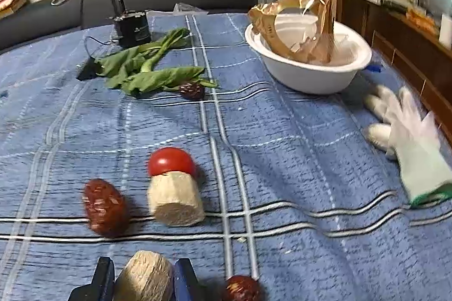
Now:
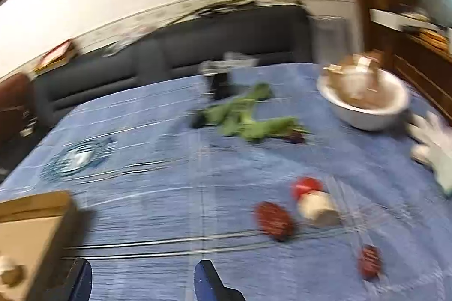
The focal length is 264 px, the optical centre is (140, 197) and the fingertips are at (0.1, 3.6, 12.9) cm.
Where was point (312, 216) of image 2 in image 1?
[153, 209]
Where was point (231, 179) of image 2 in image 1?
[83, 143]
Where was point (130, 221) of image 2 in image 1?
out of view
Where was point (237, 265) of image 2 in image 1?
[44, 262]
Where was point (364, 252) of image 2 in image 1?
[232, 280]
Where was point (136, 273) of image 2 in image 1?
out of view
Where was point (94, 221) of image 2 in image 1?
out of view
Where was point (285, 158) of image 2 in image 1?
[165, 118]
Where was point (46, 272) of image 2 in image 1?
out of view
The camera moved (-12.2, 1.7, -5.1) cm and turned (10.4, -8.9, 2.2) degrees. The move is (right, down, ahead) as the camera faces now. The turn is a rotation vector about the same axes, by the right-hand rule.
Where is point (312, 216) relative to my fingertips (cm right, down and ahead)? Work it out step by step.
Match in image 1: (153, 209)
Lens distortion: too large to triangulate
Estimated depth: about 20.2 cm
Right of the camera: about 15.5 cm
Down from the camera: about 1.8 cm
Offset = (right, down, depth) - fingertips = (15.5, 1.8, 20.2) - (0.1, 3.6, 12.9) = (15.4, -1.8, 7.3) cm
Would closing now pinch that exact spot? no
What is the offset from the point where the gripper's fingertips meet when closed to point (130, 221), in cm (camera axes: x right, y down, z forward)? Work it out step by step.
Match in image 1: out of view, so can't triangulate
Estimated depth: about 30.6 cm
Right of the camera = (x - centre x) * depth / focal length = (130 - 140) * 30.6 / 264 = -1.2 cm
Down from the camera = (y - centre y) * depth / focal length = (221 - 197) * 30.6 / 264 = 2.8 cm
Offset = (right, down, depth) - fingertips = (-1.2, 2.8, 30.6) - (0.1, 3.6, 12.9) = (-1.3, -0.8, 17.7) cm
Would closing now pinch that exact spot? no
